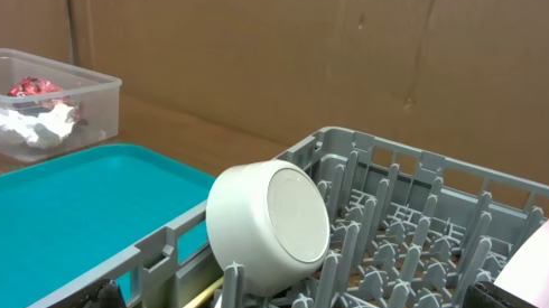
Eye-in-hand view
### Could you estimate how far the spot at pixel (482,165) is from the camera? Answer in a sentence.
The depth is 54.2 centimetres.

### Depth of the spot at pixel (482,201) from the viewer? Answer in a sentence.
Its depth is about 43.9 centimetres.

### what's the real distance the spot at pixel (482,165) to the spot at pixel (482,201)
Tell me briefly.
Approximately 12.7 centimetres.

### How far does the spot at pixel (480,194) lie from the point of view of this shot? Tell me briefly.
Somewhere near 44.3 centimetres.

